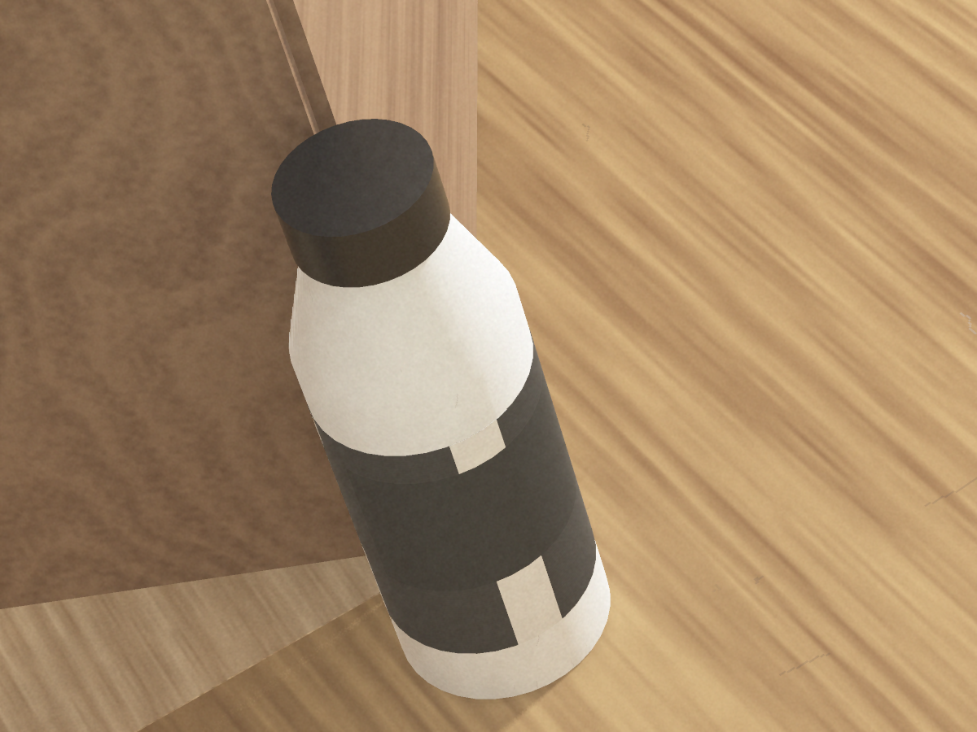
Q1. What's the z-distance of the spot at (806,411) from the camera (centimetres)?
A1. 71.9

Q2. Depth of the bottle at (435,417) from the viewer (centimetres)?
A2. 62.5

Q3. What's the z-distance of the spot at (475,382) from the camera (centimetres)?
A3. 62.4

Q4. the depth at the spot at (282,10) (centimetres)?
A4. 61.6

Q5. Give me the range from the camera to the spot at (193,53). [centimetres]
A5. 61.7

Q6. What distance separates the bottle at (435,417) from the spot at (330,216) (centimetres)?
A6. 4.5

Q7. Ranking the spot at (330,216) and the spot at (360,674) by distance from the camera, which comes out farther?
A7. spot at (360,674)

